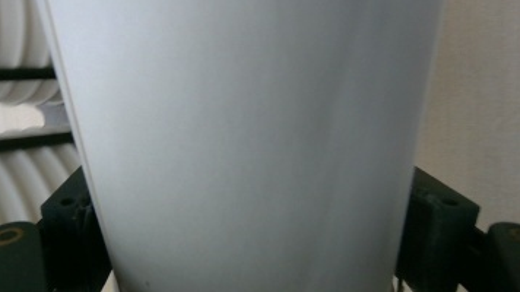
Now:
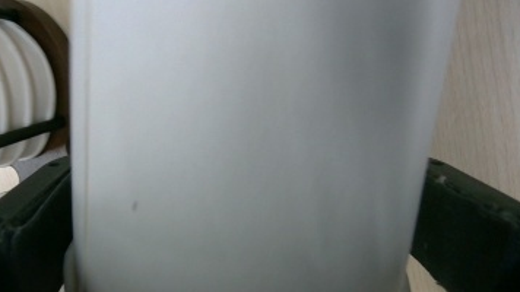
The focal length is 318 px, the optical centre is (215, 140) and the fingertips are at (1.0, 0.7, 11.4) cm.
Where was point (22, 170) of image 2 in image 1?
[49, 115]
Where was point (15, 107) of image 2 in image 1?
[33, 45]
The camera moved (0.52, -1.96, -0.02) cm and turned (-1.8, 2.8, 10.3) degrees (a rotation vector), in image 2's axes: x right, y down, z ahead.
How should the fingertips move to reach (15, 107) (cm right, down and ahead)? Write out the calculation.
Match in image 1: (33, 45)
Lens distortion: small
Corrected for the turn = (33, 45) rotated by (1.8, -2.8, -10.3) degrees = (-6, 68)
Disparity in y = 68 - 107 = -39 px
Pixels from centre = 68 - 140 = -72 px
Depth = (focal length * move down - pixels from centre * move ahead) / disparity = (318 * (-1.96) - (-72) * (-0.02)) / (-39) = (-623.28 - 1.44) / (-39) = -624.72 / (-39) = 16.0 cm
Right of the camera = (x - centre x) * depth / focal length = (15 - 215) * 16.0 / 318 = -10.1 cm
Down from the camera = (y - centre y) * depth / focal length = (107 - 140) * 16.0 / 318 = -1.7 cm
Offset = (right, down, depth) - fingertips = (-10.1, -1.7, 16.0) - (1.0, 0.7, 11.4) = (-11.1, -2.4, 4.6) cm
If I closed now, would that point be between the fingertips? no
